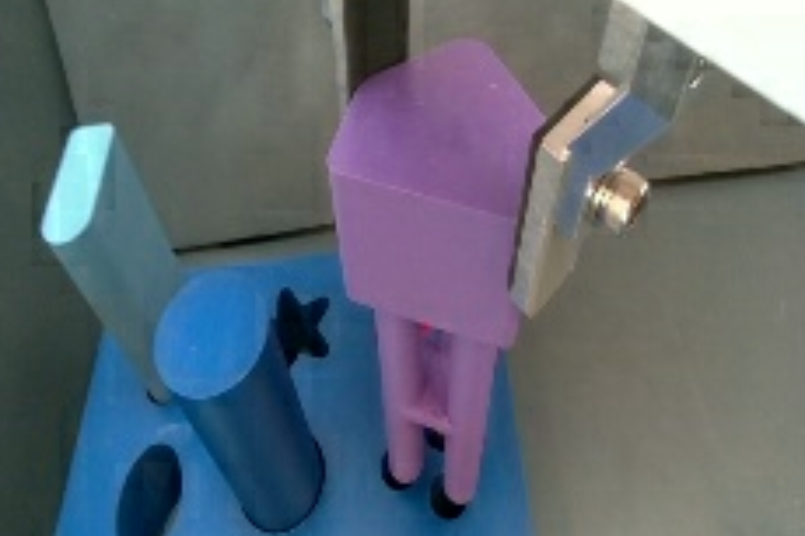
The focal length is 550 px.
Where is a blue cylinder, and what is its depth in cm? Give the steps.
Position in the image: (215, 348)
Opposite edges: (191, 420), (293, 384)
Size in pixels = √((293 − 191)² + (420 − 384)²) = 108 px
Real size ≈ 3.9 cm
Depth = focal length × real size ÷ size in pixels = 550 × 3.9 ÷ 108 = 19.9 cm
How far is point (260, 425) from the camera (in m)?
0.204
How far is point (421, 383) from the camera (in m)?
0.228
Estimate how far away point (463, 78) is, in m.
0.161
